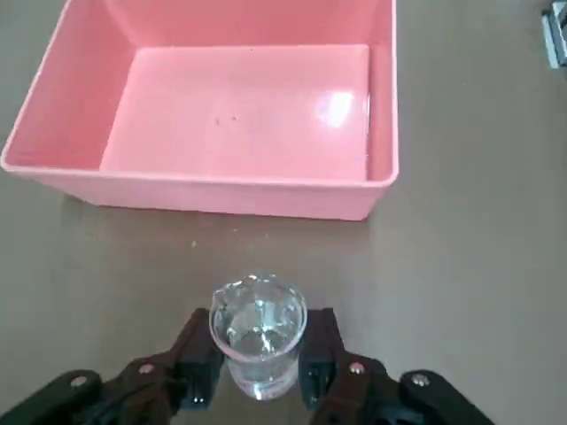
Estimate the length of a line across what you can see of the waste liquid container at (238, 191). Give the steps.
True size: about 31.6 cm
Edge pixels: (20, 110), (397, 110)
Size in the image = 397 - 20 = 377 px
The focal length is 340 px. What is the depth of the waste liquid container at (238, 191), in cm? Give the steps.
Depth = focal length * true size / size in the image = 340 * 31.6 / 377 = 28.5 cm
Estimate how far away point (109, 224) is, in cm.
36.4
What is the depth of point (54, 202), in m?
0.381
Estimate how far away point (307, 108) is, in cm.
38.4
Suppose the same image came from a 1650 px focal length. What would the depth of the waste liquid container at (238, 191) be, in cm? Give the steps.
Depth = focal length * true size / size in the image = 1650 * 31.6 / 377 = 138.3 cm
